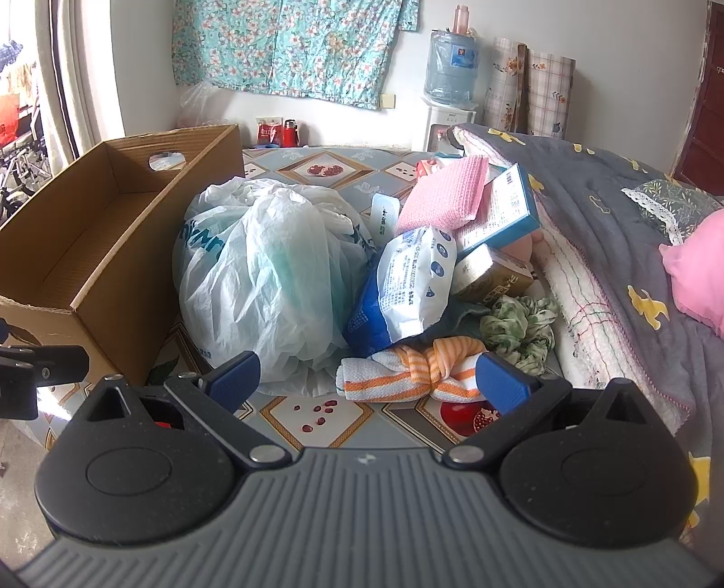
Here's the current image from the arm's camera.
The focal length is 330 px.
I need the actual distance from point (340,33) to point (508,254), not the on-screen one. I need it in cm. Close to 173.7 centimetres.
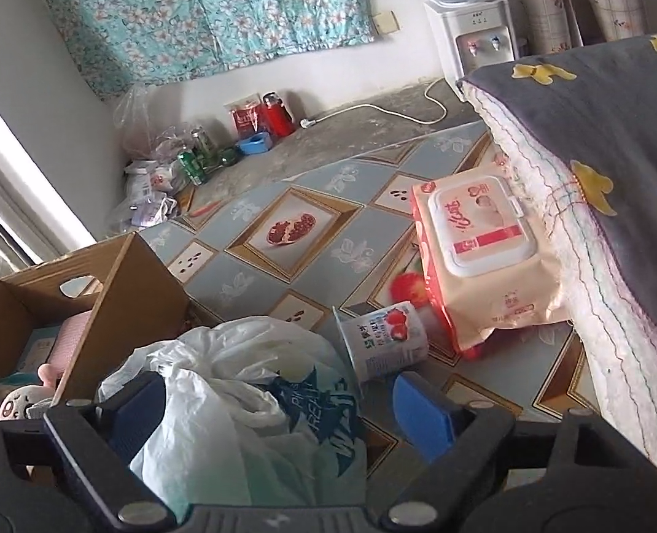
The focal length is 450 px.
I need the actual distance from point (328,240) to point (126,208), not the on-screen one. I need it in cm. Close to 150.2 centimetres.
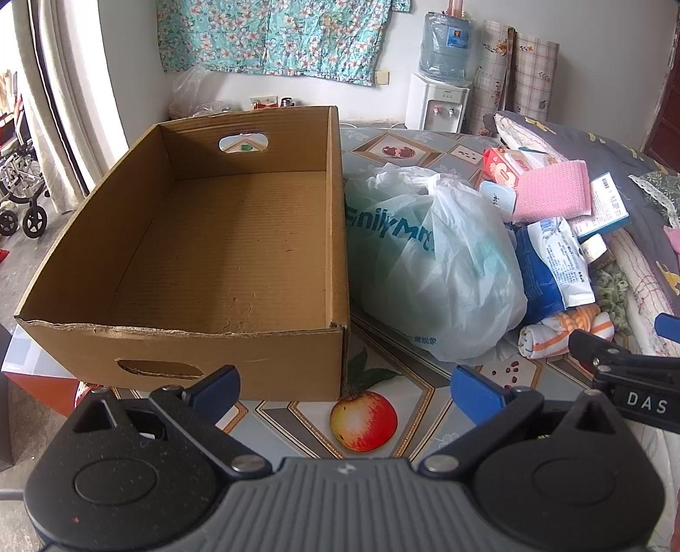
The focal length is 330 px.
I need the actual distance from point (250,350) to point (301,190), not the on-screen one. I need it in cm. Close to 32.9 centimetres.
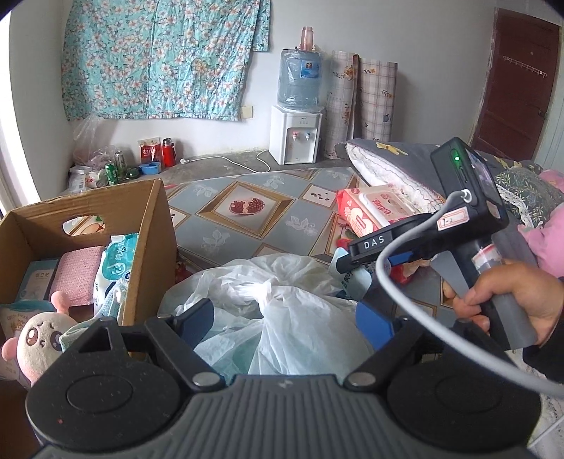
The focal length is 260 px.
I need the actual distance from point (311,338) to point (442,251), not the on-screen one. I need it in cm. Close to 15.0 centimetres.
